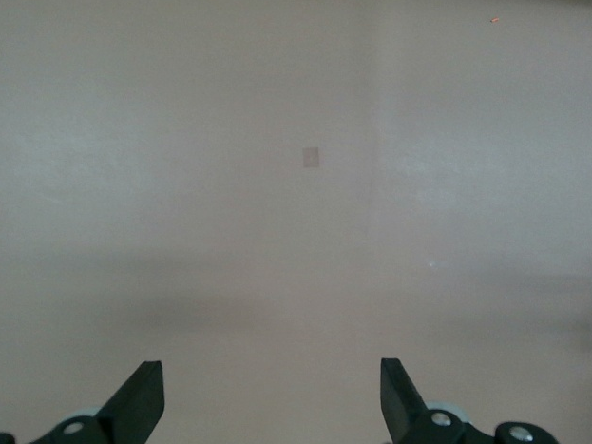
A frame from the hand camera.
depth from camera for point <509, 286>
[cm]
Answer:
56.1 cm
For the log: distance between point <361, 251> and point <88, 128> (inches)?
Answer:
17.7 in
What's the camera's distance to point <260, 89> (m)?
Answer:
0.548 m
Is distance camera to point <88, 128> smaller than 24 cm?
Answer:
No
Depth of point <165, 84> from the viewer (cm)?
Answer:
54.7 cm
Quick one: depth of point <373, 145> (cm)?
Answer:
55.2 cm
